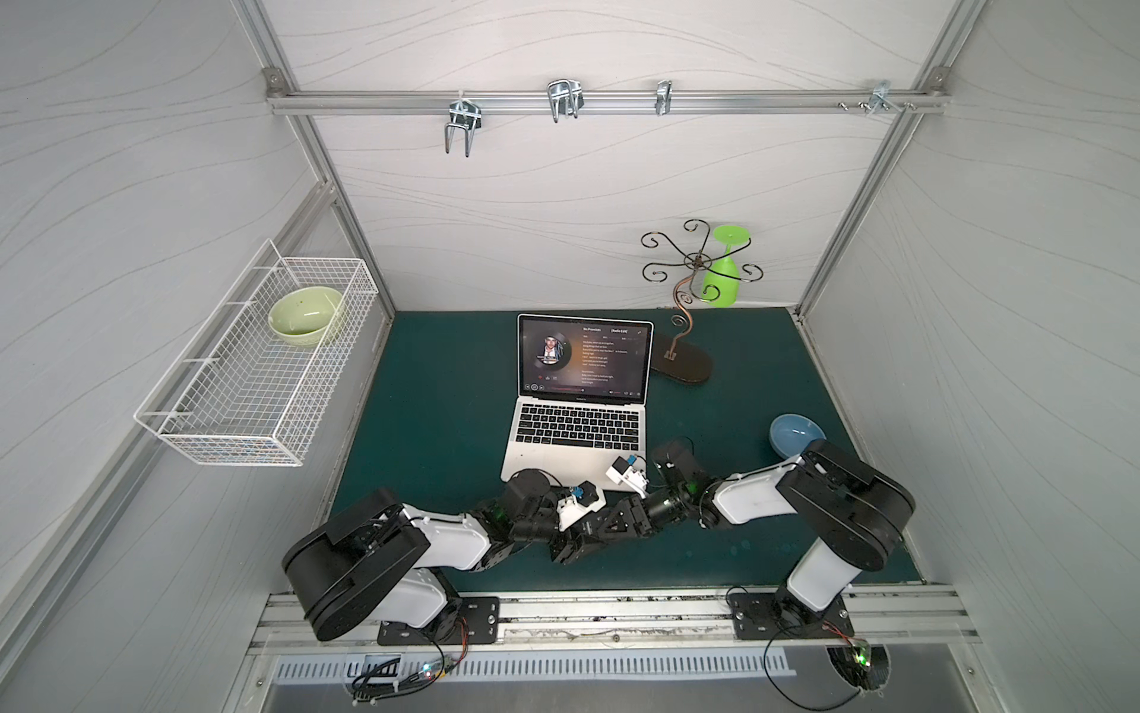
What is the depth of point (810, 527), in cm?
50.5
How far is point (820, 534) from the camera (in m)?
0.499
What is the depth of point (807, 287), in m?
1.217
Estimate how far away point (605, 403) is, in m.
1.030
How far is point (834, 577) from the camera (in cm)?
56.3
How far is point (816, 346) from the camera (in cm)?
122.9
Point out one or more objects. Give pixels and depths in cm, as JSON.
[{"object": "white slotted cable duct", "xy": [595, 665], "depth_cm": 71.6}, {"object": "white wire basket", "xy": [290, 336], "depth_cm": 67.1}, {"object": "green ceramic bowl", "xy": [301, 317], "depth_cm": 74.8}, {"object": "brown copper cup holder stand", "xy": [701, 263], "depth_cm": 88.7}, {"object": "silver laptop", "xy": [582, 410], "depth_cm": 101.9}, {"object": "green plastic goblet", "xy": [721, 275], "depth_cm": 86.1}]
